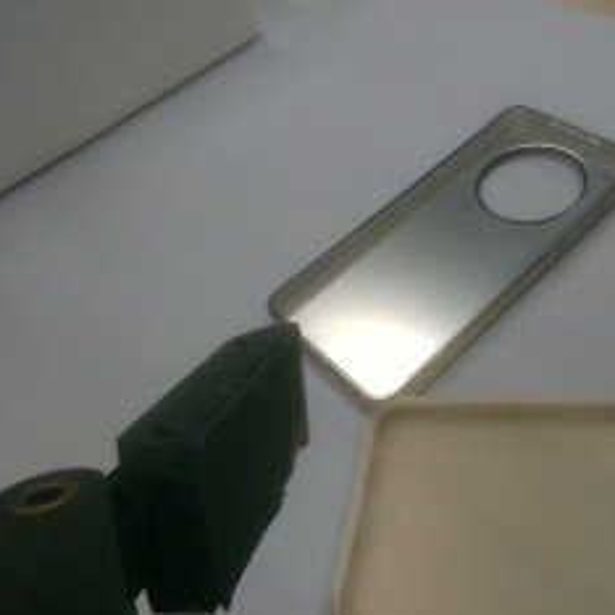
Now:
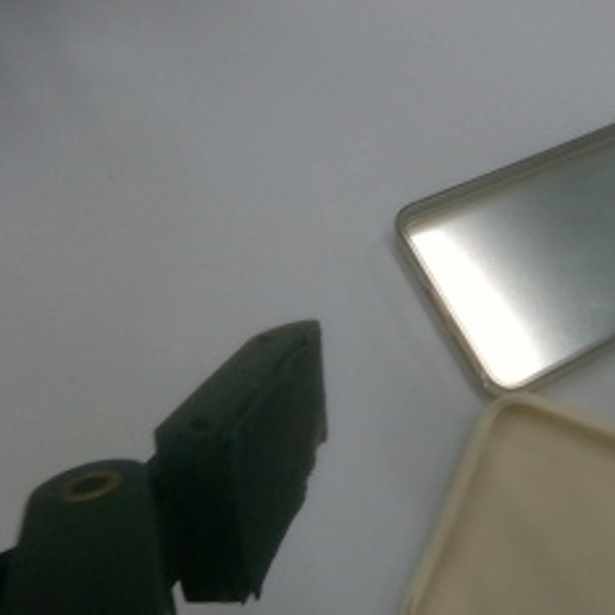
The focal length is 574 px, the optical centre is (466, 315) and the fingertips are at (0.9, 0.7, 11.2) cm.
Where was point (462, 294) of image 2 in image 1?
[335, 342]
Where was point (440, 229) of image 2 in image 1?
[310, 304]
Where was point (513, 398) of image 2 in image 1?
[389, 405]
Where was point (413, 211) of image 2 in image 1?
[283, 296]
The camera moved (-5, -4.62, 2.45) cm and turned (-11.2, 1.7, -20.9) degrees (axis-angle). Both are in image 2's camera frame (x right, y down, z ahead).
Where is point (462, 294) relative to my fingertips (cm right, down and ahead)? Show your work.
In image 1: (335, 342)
Lens distortion: small
Without the rotation = (335, 342) rotated by (11.2, -1.7, 20.9) degrees = (334, 178)
Disparity in x = 334 - 462 = -128 px
Pixels from centre = 334 - 466 = -132 px
Depth = (focal length × move right - pixels from centre × move ahead) / disparity = (574 × (-5) - (-132) × 2.45) / (-128) = (-2870 - (-323.4)) / (-128) = -2546.6 / (-128) = 19.9 cm
Right of the camera = (x - centre x) × depth / focal length = (462 - 466) × 19.9 / 574 = -0.1 cm
Down from the camera = (y - centre y) × depth / focal length = (294 - 315) × 19.9 / 574 = -0.7 cm
From the fingertips = (right, down, depth) - fingertips = (-0.1, -0.7, 19.9) - (0.9, 0.7, 11.2) = (-1.0, -1.4, 8.7) cm
Is that point where the fingertips would close? no
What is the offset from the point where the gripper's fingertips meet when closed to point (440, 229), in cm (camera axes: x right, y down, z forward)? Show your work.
In image 1: (310, 304)
Lens distortion: small
Without the rotation = (310, 304) rotated by (11.2, -1.7, 20.9) degrees = (322, 131)
Disparity in x = 322 - 440 = -118 px
Pixels from centre = 322 - 466 = -144 px
Depth = (focal length × move right - pixels from centre × move ahead) / disparity = (574 × (-5) - (-144) × 2.45) / (-118) = (-2870 - (-352.8)) / (-118) = -2517.2 / (-118) = 21.3 cm
Right of the camera = (x - centre x) × depth / focal length = (440 - 466) × 21.3 / 574 = -1.0 cm
Down from the camera = (y - centre y) × depth / focal length = (229 - 315) × 21.3 / 574 = -3.2 cm
From the fingertips = (right, down, depth) - fingertips = (-1.0, -3.2, 21.3) - (0.9, 0.7, 11.2) = (-1.9, -3.9, 10.1) cm
Is that point where the fingertips would close? no
